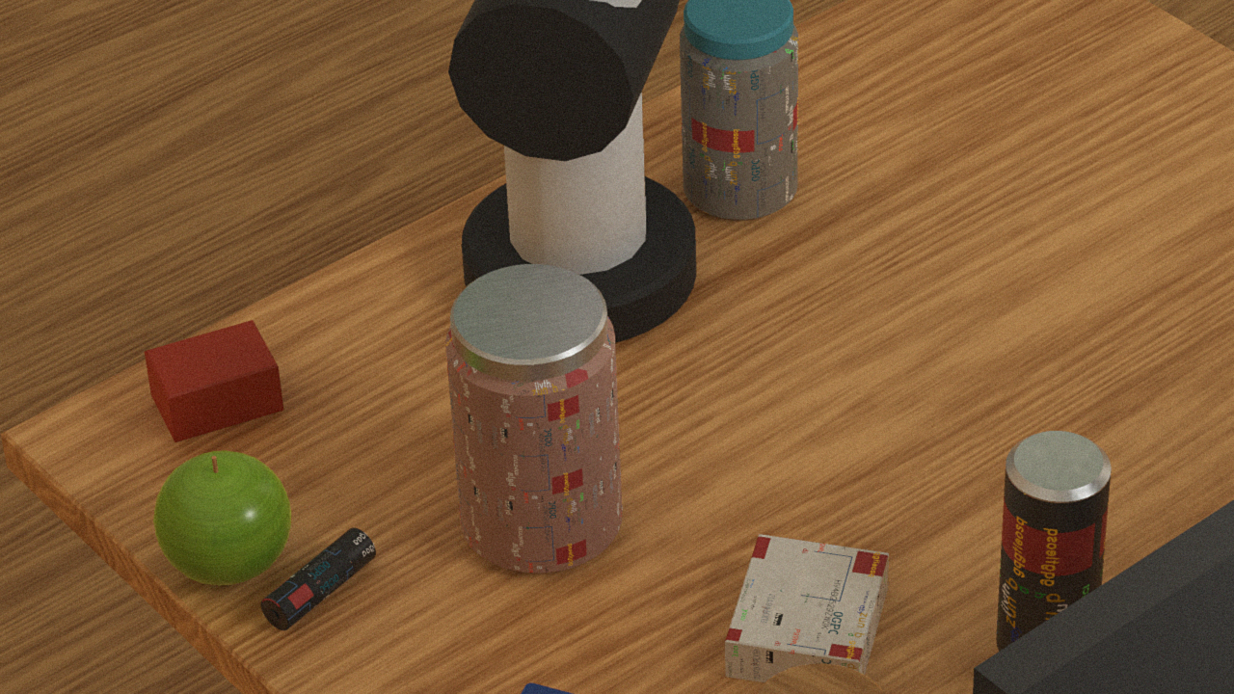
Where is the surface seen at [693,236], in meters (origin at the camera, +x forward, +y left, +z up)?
(2.074, -0.046, 0.066)

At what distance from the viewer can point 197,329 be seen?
3.24m

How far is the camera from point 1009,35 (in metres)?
2.28

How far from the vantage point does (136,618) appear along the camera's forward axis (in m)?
2.95

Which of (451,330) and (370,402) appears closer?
(451,330)

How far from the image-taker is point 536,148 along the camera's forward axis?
1.97 m

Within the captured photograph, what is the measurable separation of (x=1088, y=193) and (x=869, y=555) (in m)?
0.38

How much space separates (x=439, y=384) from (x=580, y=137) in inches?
7.01

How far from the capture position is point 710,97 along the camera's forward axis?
6.806ft

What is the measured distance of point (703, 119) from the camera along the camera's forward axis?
208.8 centimetres

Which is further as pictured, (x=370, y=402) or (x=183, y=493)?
(x=370, y=402)

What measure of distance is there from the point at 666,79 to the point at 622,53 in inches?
63.02

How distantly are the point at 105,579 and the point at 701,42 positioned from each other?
111.3cm

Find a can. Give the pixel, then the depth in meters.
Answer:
(1050, 529), 1.759 meters

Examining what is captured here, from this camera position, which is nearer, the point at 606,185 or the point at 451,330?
the point at 451,330

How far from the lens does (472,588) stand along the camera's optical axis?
1898mm

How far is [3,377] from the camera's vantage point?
3.19m

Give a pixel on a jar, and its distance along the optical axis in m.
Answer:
[535,418], 1.825 m

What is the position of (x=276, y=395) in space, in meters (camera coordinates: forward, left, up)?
(2.005, 0.196, -0.028)
